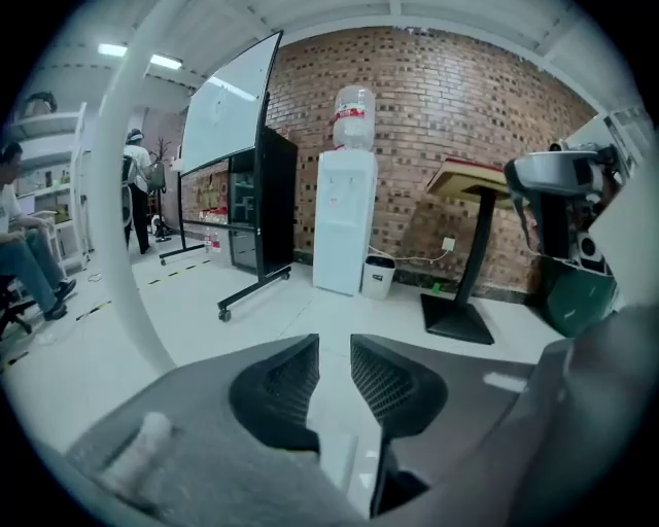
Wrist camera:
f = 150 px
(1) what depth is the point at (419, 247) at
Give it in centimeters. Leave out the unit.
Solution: 106.1
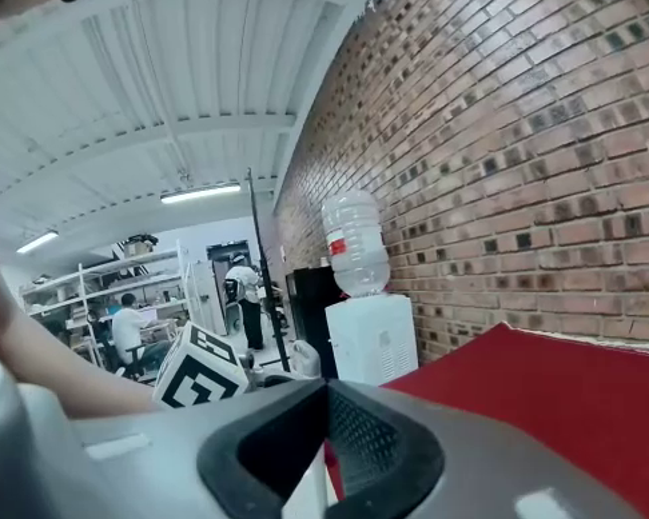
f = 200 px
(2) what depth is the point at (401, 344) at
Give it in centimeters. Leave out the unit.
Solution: 71.7
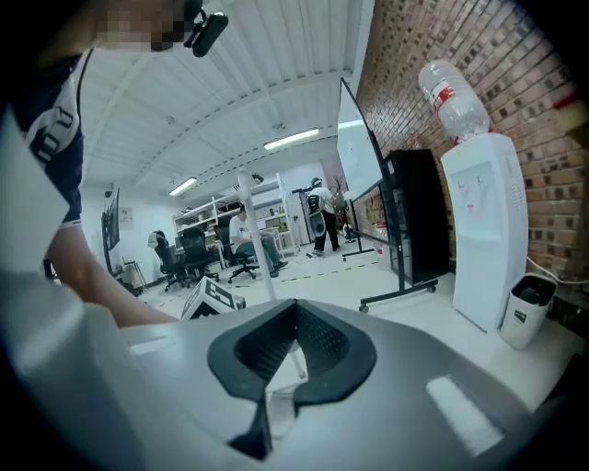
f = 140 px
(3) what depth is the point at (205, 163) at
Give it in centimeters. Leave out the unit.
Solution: 305.6
